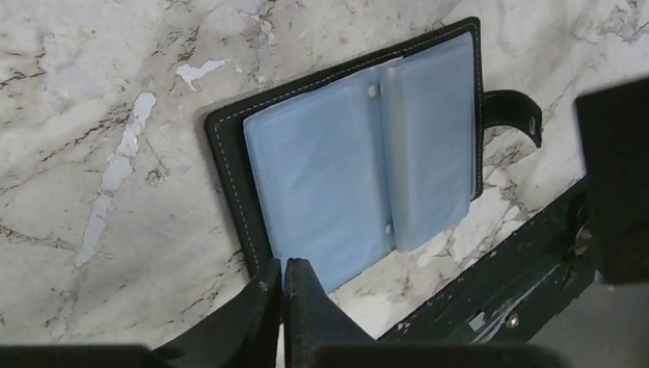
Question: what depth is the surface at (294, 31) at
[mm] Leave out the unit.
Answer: 178

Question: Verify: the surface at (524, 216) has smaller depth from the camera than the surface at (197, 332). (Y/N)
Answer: N

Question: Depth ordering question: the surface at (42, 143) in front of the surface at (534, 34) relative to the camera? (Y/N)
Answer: Y

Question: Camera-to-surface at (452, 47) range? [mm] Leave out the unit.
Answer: 219

